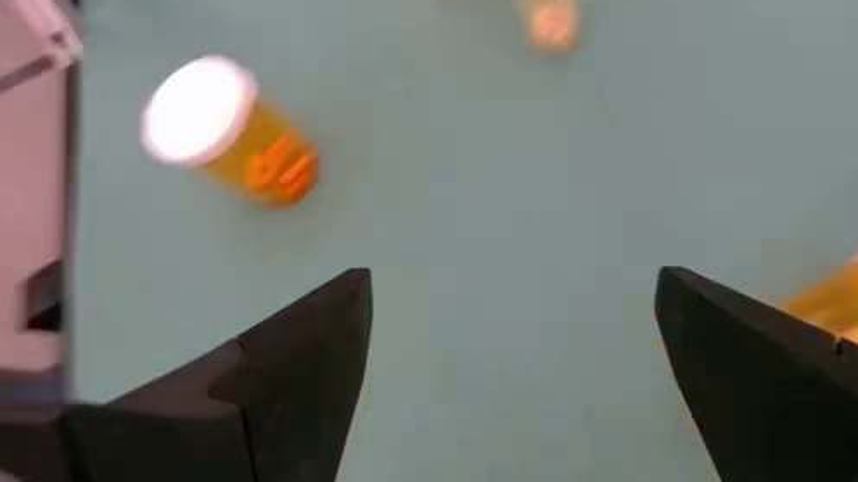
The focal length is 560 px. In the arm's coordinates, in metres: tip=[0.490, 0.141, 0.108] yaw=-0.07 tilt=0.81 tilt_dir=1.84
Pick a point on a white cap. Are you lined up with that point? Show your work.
White cap: at (201, 102)
Where the gripper would land if it went straight down: (586, 351)
Error right in the image ~ -0.135 m
Error up in the image ~ 0.092 m
Image right, in the arm's axes = (cos(yaw), sin(yaw)) = (cos(-0.07), sin(-0.07)) = (0.998, -0.070)
Image up, in the arm's axes = (-sin(yaw), cos(yaw)) = (0.070, 0.998)
Move = error right * image right + error up * image up = -0.135 * (0.998, -0.070) + 0.092 * (0.070, 0.998) = (-0.128, 0.101) m
Target = tip + move = (0.490, 0.141) + (-0.128, 0.101) = (0.362, 0.242) m
Distance to move = sqrt((-0.128)**2 + 0.101**2) = 0.163 m
Lined up (within 0.02 m)? 0.163 >= 0.02, so no
